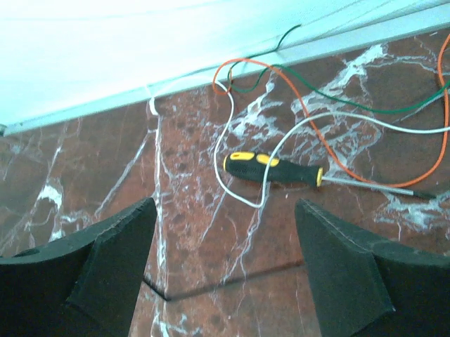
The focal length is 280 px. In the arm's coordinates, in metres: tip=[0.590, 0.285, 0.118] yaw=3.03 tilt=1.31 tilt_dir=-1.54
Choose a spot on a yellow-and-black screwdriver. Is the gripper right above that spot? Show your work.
Yellow-and-black screwdriver: at (244, 165)
Spot straight below the gripper: (274, 233)
Gap right in the picture ≈ -0.014 m
Gap up in the picture ≈ 0.054 m
Picture right, in the arm's axes = (cos(yaw), sin(yaw)) = (cos(3.03), sin(3.03)) = (-0.994, 0.111)
Picture up, in the arm's axes = (-sin(yaw), cos(yaw)) = (-0.111, -0.994)
Move = gap right * picture right + gap up * picture up = -0.014 * (-0.994, 0.111) + 0.054 * (-0.111, -0.994) = (0.008, -0.055) m
New position = tip + move = (0.590, 0.285) + (0.008, -0.055) = (0.598, 0.230) m
Distance to move = sqrt(0.008^2 + (-0.055)^2) = 0.056 m
Lined up (within 0.02 m)? 0.056 >= 0.02, so no
